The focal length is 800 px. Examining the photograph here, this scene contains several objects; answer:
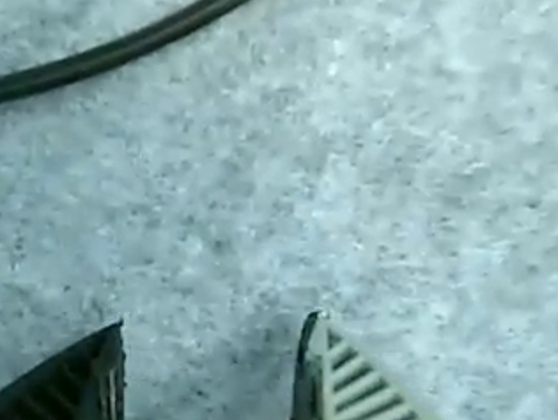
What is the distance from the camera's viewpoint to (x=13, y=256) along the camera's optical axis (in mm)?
121

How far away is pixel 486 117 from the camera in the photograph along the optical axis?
121mm

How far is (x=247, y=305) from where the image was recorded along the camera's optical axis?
0.129m

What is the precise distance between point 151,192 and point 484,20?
52mm

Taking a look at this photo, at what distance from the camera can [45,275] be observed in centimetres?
12.3

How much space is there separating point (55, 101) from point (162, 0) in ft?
0.068

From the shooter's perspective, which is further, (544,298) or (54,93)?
(544,298)

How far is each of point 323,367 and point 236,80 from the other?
0.042 m

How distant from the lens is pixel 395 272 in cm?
12.9

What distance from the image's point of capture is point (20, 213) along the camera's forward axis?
0.388 feet

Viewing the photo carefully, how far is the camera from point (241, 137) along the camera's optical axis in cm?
11.8

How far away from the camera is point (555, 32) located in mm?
117

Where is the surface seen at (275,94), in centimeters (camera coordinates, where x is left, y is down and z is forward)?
(0.1, -1.6, 11.6)

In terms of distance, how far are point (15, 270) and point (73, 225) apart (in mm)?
12

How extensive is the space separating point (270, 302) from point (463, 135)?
38mm

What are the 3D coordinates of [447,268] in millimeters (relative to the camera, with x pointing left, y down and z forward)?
(-26, 9, 130)

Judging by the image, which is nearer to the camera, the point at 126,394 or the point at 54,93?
the point at 54,93

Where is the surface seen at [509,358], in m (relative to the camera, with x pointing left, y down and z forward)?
(-0.038, 0.025, 0.138)

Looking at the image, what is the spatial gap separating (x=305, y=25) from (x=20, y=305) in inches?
2.43

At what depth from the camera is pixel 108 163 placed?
117mm
